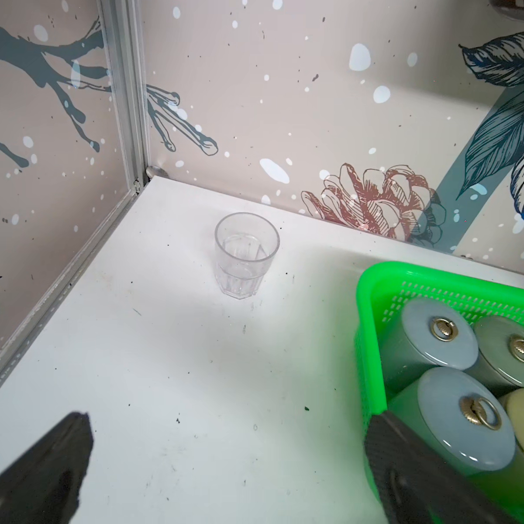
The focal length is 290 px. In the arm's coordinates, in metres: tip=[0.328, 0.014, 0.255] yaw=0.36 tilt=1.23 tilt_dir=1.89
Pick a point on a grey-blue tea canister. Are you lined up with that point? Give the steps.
Grey-blue tea canister: pixel (446, 406)
Going straight down, the gripper lands at: (198, 506)
Error right in the picture: about 0.197 m
Error up in the picture: about 0.053 m
Picture right, in the arm's axes = (cos(yaw), sin(yaw)) = (cos(0.36), sin(0.36)) = (0.936, 0.352)
Picture up, in the arm's axes = (-sin(yaw), cos(yaw)) = (-0.352, 0.936)
Move = error right * picture right + error up * picture up = 0.197 * (0.936, 0.352) + 0.053 * (-0.352, 0.936) = (0.166, 0.119) m
New position = tip + move = (0.328, 0.014) + (0.166, 0.119) = (0.494, 0.133) m
Distance to move = sqrt(0.166^2 + 0.119^2) = 0.204 m
Lined up (within 0.02 m)? 0.204 >= 0.02, so no
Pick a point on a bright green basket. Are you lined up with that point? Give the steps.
Bright green basket: pixel (391, 282)
Going straight down, the gripper lands at: (198, 506)
Error right in the picture: about 0.217 m
Error up in the picture: about 0.195 m
Picture right, in the arm's axes = (cos(yaw), sin(yaw)) = (cos(0.36), sin(0.36)) = (0.936, 0.352)
Picture up, in the arm's axes = (-sin(yaw), cos(yaw)) = (-0.352, 0.936)
Move = error right * picture right + error up * picture up = 0.217 * (0.936, 0.352) + 0.195 * (-0.352, 0.936) = (0.134, 0.259) m
New position = tip + move = (0.328, 0.014) + (0.134, 0.259) = (0.462, 0.273) m
Distance to move = sqrt(0.134^2 + 0.259^2) = 0.292 m
Lined up (within 0.02 m)? 0.292 >= 0.02, so no
